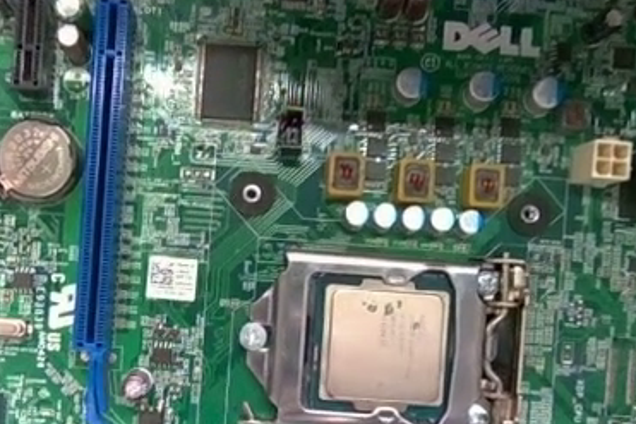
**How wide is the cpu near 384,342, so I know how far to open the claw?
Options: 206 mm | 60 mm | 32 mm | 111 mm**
32 mm

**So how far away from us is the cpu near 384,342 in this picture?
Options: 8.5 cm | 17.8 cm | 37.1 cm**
17.8 cm

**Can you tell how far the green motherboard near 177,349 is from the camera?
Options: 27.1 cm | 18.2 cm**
18.2 cm

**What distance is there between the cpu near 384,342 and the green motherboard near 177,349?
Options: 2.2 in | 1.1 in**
2.2 in

